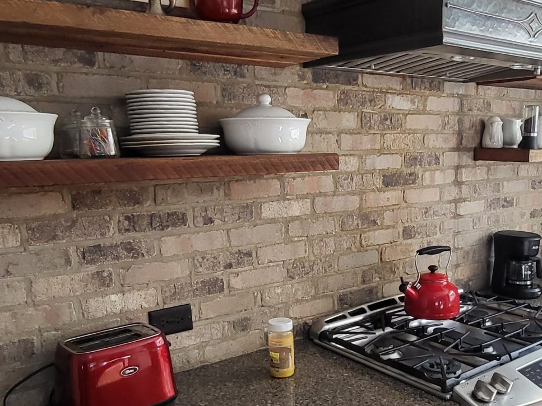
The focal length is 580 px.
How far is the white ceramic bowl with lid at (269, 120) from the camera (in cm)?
147.3
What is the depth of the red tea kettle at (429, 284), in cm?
189.5
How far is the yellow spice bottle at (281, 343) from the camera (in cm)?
158.9
